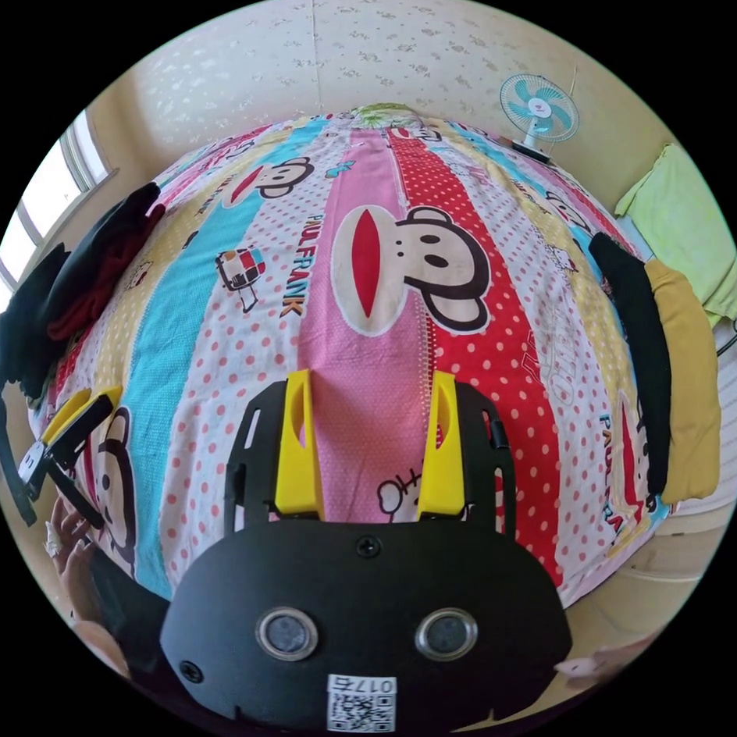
Question: which one is more distant the spot at (553,273) or the spot at (520,389)
Answer in JSON.
Answer: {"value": "spot at (553,273)"}

Question: dist the spot at (382,389) to the spot at (351,440)? In centimeters, please. No need to be exact. Answer in JSON.
Answer: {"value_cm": 4}

Question: Can you tell how far the spot at (249,198) is from the camera? In centimeters, please. No need to be exact. Answer in JSON.
Answer: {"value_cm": 30}

Question: Which is nearer in depth, the spot at (456,363) or the spot at (351,440)? Answer in JSON.
Answer: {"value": "spot at (351,440)"}

Question: Work out which of the spot at (487,255) and the spot at (382,389) is closer to the camera. Answer in JSON.
Answer: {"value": "spot at (382,389)"}

